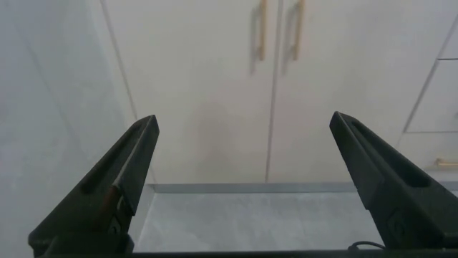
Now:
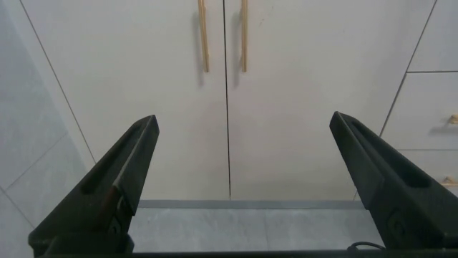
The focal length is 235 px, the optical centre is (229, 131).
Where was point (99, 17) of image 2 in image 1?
[169, 9]
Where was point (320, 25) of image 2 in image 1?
[364, 17]
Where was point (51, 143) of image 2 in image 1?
[112, 126]
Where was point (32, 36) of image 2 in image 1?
[105, 27]
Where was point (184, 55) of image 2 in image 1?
[241, 44]
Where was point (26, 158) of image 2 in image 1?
[95, 138]
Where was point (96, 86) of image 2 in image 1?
[156, 73]
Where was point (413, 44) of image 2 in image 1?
[446, 34]
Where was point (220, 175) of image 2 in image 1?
[259, 158]
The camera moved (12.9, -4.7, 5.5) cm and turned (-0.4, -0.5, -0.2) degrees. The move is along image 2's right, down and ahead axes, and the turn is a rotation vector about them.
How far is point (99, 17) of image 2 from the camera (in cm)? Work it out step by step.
Match in image 1: (169, 9)
Lens distortion: small
Without the rotation = (169, 9) rotated by (0.4, 0.5, 0.2) degrees = (171, 7)
Parallax in x = 171 - 99 = 72 px
Pixels from centre = 171 - 229 = -58 px
Depth = (focal length * move right - pixels from centre * move ahead) / parallax = (235 * 12.9 - (-58) * 5.5) / 72 = (3031.5 - (-319)) / 72 = 3350.5 / 72 = 46.5 cm
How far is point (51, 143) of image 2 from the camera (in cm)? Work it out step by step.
Match in image 1: (112, 126)
Lens distortion: small
Without the rotation = (112, 126) rotated by (0.4, 0.5, 0.2) degrees = (115, 124)
Parallax in x = 115 - 51 = 64 px
Pixels from centre = 115 - 229 = -114 px
Depth = (focal length * move right - pixels from centre * move ahead) / parallax = (235 * 12.9 - (-114) * 5.5) / 64 = (3031.5 - (-627)) / 64 = 3658.5 / 64 = 57.2 cm
